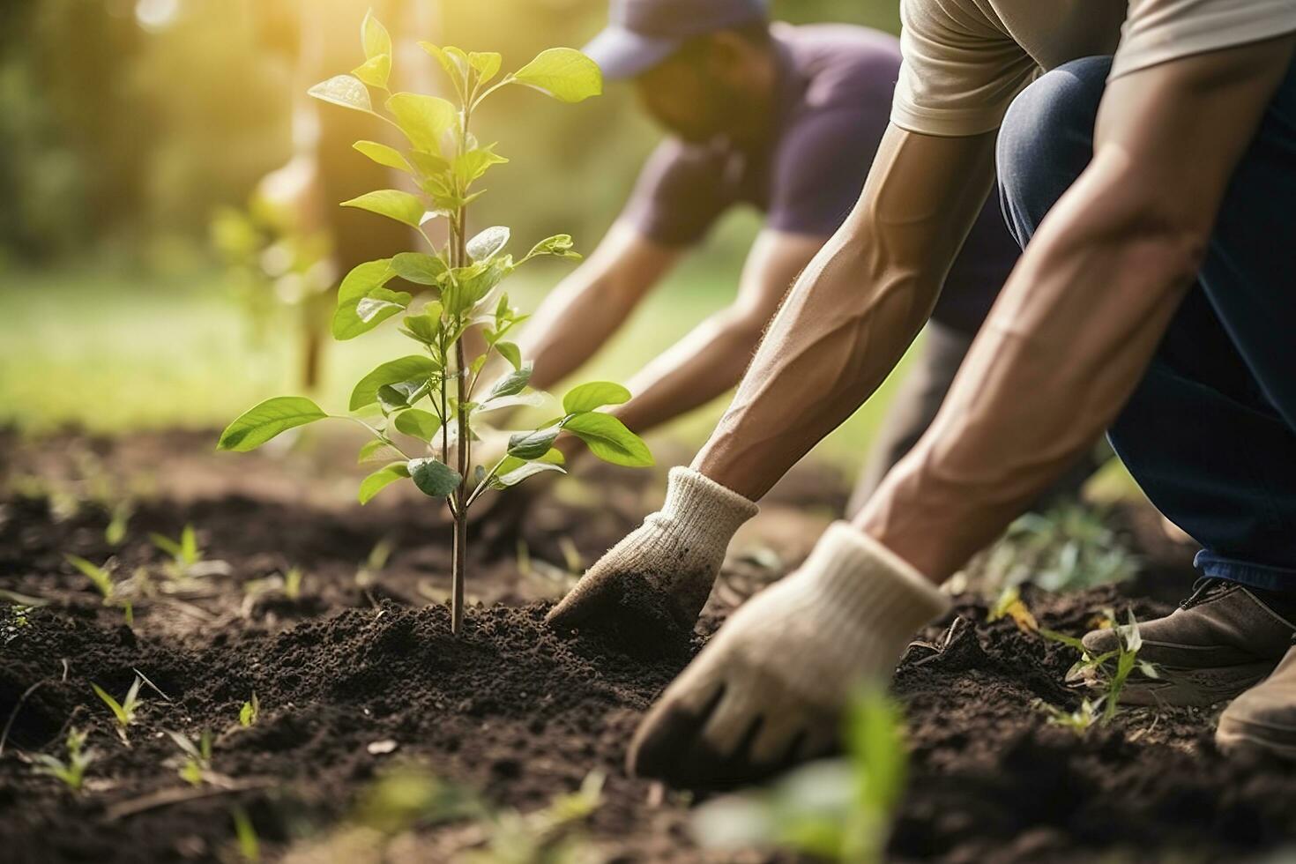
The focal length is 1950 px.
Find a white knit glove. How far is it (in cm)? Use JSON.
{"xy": [787, 667], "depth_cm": 116.1}
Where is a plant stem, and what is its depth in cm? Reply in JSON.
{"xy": [462, 412], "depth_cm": 138.7}
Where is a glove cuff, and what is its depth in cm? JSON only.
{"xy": [868, 585], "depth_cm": 116.7}
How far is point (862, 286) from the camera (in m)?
1.456
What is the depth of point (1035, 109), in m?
1.380
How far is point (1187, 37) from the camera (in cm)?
114.5
